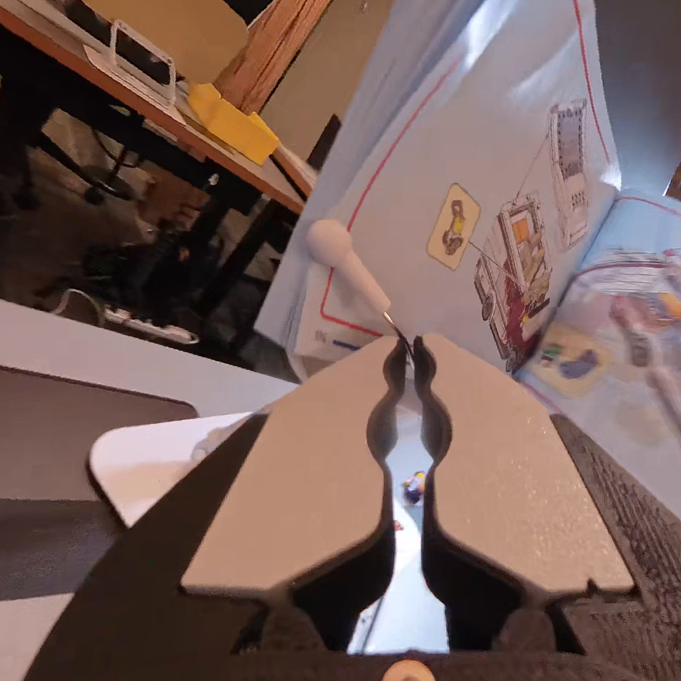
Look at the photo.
> the depth at the open instruction booklet @ (462, 154) (centimeters)? A rough figure will do. Leave out the unit.
13
> the depth at point (528, 319) (centimeters)? A rough figure will do. Leave out the unit.
21
> the depth at point (566, 549) (centimeters)? A rough figure will do. Leave out the unit.
6
> the depth at point (147, 504) (centimeters)? A rough figure will do. Leave out the unit.
26
> the depth at point (377, 179) (centimeters)? A rough figure will do. Leave out the unit.
12
> the depth at point (0, 137) (centimeters)? A rough figure will do. Leave out the unit.
173
> Is point (37, 171) more distant from the camera than 400 cm?
No.
> Depth reading at point (517, 485) (centimeters)? A rough figure will do. Leave out the unit.
7
